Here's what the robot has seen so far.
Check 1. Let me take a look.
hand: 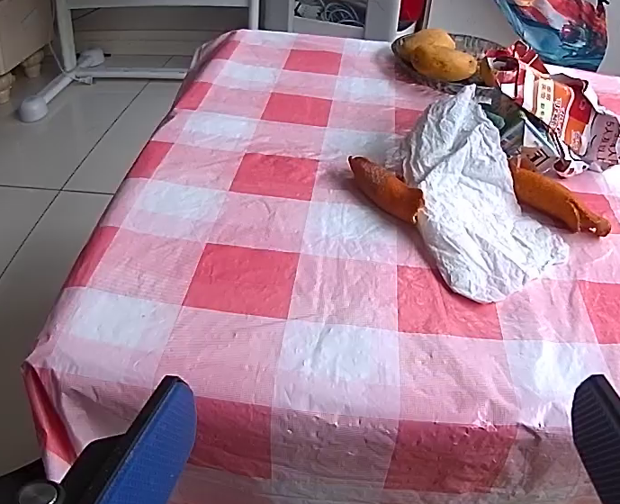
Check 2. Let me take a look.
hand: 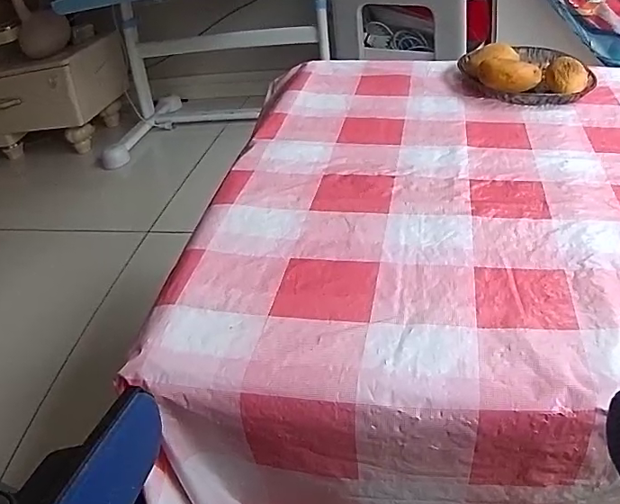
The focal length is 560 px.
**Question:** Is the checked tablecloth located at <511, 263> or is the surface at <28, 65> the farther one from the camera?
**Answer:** surface at <28, 65>

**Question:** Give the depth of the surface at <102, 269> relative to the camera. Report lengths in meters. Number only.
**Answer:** 1.102

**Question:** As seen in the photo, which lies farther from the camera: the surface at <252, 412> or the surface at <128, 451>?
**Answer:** surface at <252, 412>

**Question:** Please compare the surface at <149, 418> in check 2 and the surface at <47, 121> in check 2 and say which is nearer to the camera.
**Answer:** surface at <149, 418> in check 2

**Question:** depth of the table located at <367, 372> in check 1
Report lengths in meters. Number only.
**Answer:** 0.255

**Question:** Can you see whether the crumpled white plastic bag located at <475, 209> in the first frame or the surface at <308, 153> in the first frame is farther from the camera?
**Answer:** surface at <308, 153> in the first frame

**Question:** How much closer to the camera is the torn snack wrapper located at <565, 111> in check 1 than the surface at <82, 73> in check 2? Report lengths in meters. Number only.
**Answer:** 1.080

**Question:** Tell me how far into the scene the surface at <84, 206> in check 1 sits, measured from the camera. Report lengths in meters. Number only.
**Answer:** 1.067

